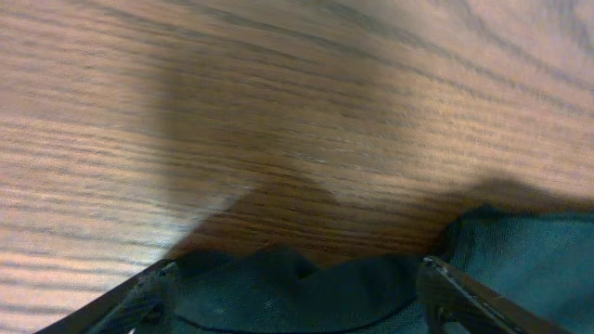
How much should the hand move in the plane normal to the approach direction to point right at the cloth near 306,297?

Move the gripper 0.4 cm to the right and 4.4 cm down.

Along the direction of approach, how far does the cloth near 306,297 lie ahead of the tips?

The cloth near 306,297 is 2.8 cm ahead.

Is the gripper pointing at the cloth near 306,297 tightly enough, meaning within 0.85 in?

no

